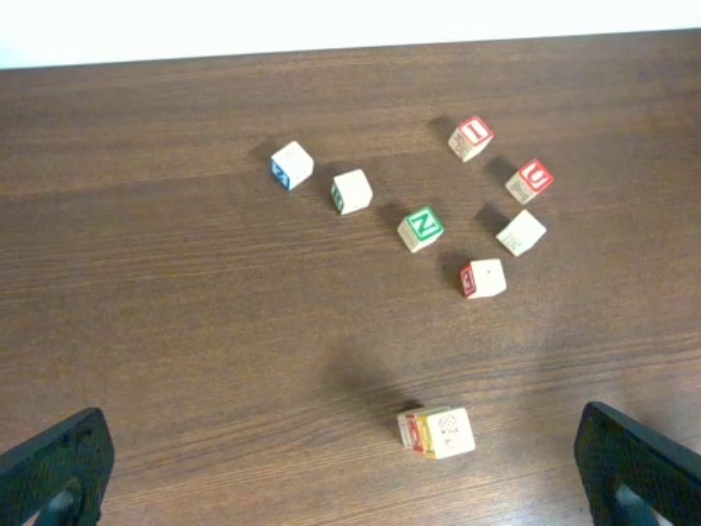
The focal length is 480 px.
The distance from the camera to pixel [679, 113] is 60.5 centimetres.
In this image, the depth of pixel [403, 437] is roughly 42.2 centimetres.
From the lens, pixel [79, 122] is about 47.9 centimetres away.
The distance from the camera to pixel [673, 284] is 52.2 centimetres.
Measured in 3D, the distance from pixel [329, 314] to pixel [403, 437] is 13.0 centimetres.
